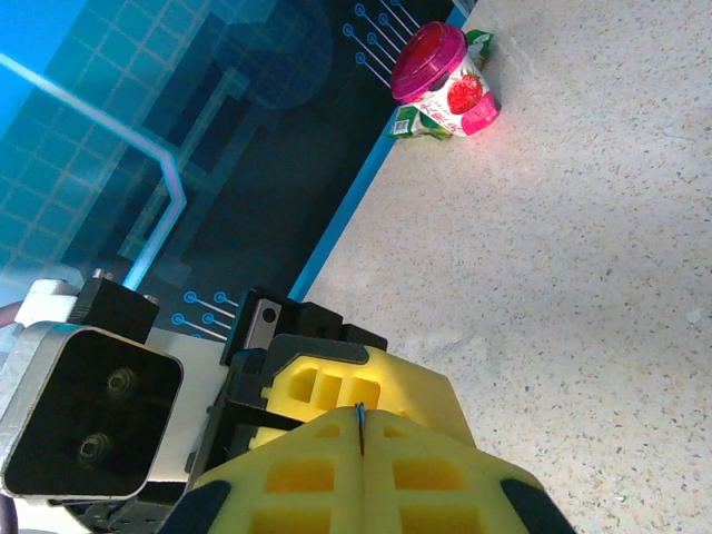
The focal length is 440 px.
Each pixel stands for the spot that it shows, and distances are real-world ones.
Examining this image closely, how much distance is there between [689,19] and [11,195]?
716mm

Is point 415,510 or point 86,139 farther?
point 86,139

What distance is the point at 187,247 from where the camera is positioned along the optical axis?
622 mm

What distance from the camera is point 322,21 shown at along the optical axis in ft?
2.090

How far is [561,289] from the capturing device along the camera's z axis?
342 mm

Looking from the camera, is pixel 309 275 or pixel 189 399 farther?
pixel 309 275

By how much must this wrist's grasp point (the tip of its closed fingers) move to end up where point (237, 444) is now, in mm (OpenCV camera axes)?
(-42, 24, 53)

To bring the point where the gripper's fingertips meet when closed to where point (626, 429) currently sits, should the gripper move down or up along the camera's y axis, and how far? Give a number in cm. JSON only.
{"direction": "down", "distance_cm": 6.3}

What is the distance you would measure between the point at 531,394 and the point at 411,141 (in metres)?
0.413

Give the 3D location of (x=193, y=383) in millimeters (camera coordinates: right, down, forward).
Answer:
(-60, 41, 159)

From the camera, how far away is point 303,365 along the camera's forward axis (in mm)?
139

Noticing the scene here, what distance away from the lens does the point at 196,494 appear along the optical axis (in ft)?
0.200

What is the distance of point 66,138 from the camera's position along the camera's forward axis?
523 millimetres

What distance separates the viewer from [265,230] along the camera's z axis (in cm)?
67.2

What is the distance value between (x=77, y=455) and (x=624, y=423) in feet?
0.948

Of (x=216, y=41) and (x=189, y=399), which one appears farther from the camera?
(x=216, y=41)

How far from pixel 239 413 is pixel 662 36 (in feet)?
1.520

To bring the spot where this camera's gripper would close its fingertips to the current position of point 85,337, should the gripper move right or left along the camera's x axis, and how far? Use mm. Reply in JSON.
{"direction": "left", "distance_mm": 75}

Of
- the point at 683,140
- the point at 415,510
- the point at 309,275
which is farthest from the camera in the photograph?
the point at 309,275

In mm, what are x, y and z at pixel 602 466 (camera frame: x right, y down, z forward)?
(151, 121, 267)

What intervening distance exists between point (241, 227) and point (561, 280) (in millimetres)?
462

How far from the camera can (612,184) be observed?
0.350 meters

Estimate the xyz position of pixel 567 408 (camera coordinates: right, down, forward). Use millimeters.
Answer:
(145, 94, 297)

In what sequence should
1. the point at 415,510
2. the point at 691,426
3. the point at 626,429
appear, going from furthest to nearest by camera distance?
the point at 626,429 → the point at 691,426 → the point at 415,510

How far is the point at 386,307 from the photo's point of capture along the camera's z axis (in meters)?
0.494

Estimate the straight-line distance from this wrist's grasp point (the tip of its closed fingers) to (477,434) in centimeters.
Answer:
27.9

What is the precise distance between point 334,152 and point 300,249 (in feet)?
0.539
